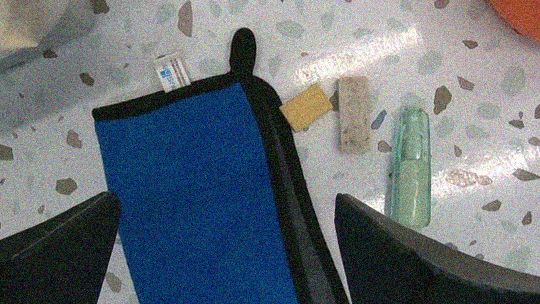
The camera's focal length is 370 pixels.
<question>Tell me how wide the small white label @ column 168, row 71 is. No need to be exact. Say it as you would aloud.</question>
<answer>Two centimetres</answer>
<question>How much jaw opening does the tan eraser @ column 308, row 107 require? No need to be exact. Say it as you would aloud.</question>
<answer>Two centimetres</answer>
